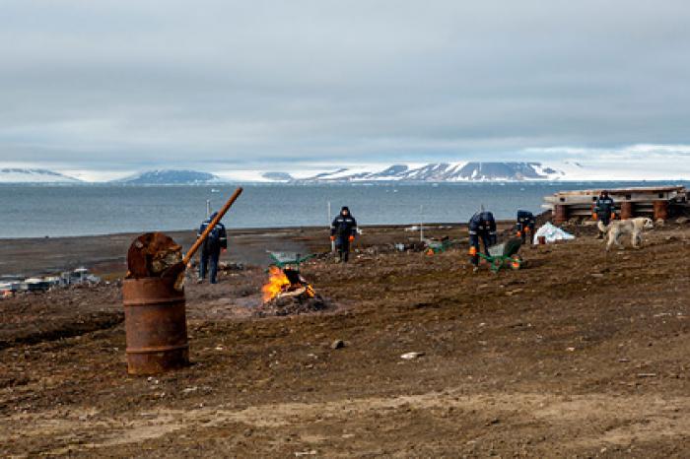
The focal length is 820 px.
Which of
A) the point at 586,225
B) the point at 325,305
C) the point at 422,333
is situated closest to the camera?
the point at 422,333

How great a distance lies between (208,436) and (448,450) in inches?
91.2

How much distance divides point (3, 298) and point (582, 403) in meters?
18.8

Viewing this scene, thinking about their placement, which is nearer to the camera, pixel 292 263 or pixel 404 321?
pixel 404 321

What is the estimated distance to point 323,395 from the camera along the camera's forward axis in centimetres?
927

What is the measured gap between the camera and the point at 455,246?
35.1 meters

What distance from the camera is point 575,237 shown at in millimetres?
30281

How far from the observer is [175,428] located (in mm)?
8141

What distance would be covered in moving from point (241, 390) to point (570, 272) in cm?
1074

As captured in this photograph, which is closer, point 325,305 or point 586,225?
point 325,305

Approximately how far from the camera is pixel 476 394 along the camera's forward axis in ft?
28.7

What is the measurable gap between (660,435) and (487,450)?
142cm

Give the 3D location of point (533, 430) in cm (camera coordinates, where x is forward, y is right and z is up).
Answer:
(720, 165, -176)

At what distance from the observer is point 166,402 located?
949cm

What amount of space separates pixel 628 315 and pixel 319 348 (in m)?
4.71

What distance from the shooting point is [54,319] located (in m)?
16.6

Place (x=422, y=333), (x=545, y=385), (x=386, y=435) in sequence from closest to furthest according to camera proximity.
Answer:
(x=386, y=435) → (x=545, y=385) → (x=422, y=333)

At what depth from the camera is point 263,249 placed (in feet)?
144

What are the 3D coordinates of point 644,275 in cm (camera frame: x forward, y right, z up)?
(1698, 617, -95)

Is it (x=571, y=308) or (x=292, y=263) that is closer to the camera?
(x=571, y=308)

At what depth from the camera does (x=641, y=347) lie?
10312 millimetres

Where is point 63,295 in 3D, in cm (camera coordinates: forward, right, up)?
(2127, -726, -172)

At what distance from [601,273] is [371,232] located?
3448 centimetres
